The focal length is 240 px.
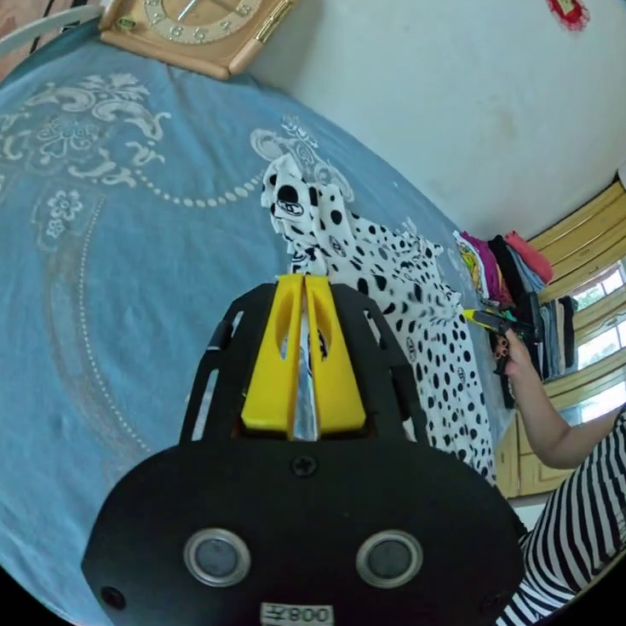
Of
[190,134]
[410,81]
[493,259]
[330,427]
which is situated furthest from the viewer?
[493,259]

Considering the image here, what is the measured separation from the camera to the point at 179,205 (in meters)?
0.233

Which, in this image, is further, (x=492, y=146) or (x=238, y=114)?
(x=492, y=146)

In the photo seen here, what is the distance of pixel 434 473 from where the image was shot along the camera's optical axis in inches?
1.91

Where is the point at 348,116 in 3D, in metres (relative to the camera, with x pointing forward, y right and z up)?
(0.606, 0.124, 0.631)

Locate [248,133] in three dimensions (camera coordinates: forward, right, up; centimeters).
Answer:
(35.0, -11.8, 32.7)

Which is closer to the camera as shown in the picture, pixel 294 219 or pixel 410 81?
pixel 294 219

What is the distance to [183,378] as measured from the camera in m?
0.188

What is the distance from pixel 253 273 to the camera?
270 mm

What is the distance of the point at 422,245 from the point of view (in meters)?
0.581

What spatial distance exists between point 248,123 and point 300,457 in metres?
0.521

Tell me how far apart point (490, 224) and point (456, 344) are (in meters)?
1.201

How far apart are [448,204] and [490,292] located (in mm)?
494

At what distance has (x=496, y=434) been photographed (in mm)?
580

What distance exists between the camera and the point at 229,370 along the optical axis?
76 mm

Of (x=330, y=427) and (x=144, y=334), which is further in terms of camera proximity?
(x=144, y=334)

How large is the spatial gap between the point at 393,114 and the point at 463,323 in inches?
27.67

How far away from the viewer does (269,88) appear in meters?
0.462

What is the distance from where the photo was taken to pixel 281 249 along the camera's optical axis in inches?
12.18

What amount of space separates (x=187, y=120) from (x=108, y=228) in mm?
247

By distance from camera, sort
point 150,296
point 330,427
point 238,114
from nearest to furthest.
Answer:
1. point 330,427
2. point 150,296
3. point 238,114

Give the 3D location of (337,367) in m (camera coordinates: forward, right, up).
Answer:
(0.080, 0.008, -0.018)

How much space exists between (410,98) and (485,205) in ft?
2.751
